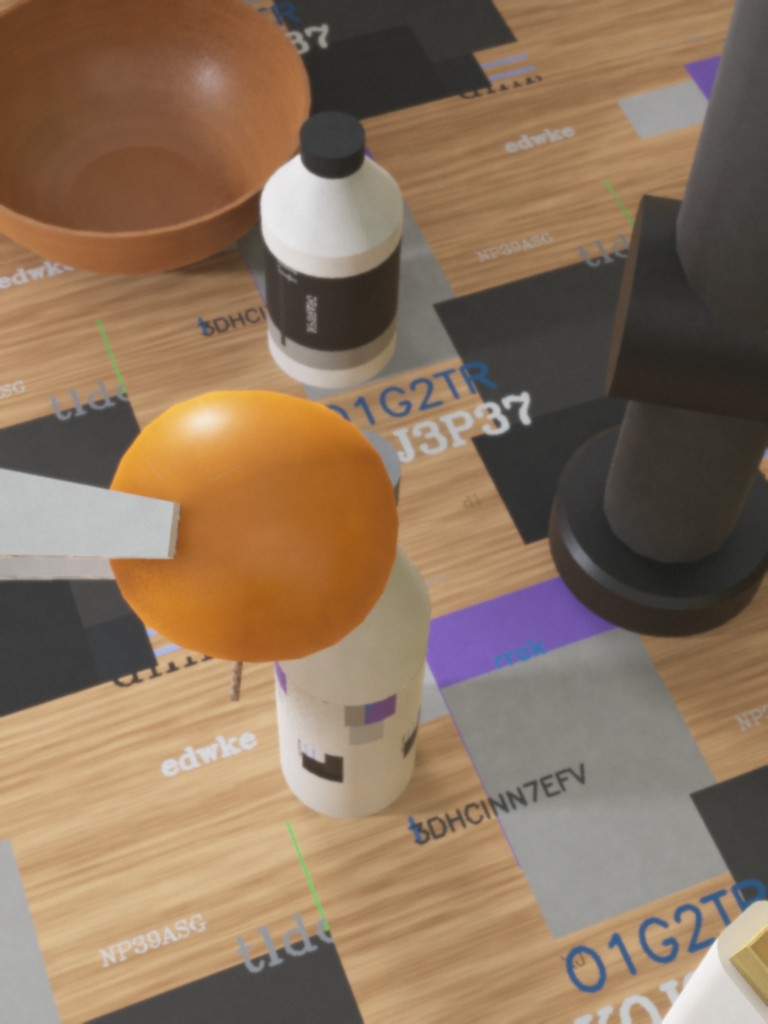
Measure the spot at pixel 763,178 to the bowl @ 142,128, straight line.
Answer:
18.7 in
what is distance of the bottle @ 332,257 to the camera
Answer:
28.3 in
What depth would a depth sensor at the camera report for the bowl @ 142,128?
Answer:
35.1 in
In terms of depth, which comes first from the camera: the spot at pixel 700,442 or the spot at pixel 313,283?
Answer:
the spot at pixel 700,442
How much more remote from the camera is the spot at pixel 587,573 than the spot at pixel 710,1001?
Answer:
16.6 in
Camera distance of the spot at pixel 212,241?
Answer:
30.8 in
How far back from the spot at pixel 763,178 is the spot at pixel 349,733 along the optical axis?
Answer:
3.5 in
